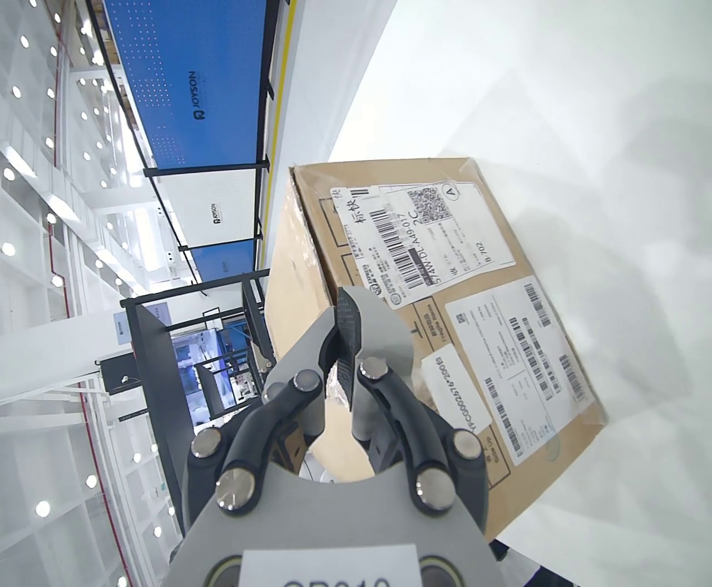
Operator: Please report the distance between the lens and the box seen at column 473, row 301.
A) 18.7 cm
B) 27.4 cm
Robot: A) 18.7 cm
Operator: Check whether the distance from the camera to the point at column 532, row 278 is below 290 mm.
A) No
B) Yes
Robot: B) Yes
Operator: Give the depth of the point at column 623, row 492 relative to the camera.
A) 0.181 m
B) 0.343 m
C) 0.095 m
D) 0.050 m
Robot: A) 0.181 m
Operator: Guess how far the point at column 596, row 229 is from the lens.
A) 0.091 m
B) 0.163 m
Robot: B) 0.163 m
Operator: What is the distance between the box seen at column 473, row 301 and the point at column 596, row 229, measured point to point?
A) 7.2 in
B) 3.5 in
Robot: B) 3.5 in
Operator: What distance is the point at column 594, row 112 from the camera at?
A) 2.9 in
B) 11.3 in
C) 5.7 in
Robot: C) 5.7 in
